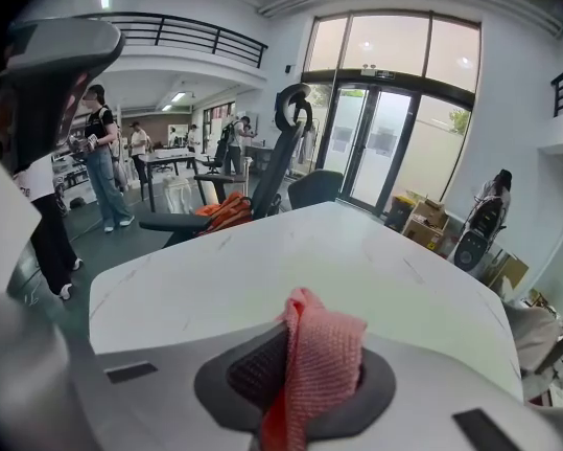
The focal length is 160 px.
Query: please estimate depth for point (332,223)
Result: About 0.439 m.
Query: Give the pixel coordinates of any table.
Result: (274,270)
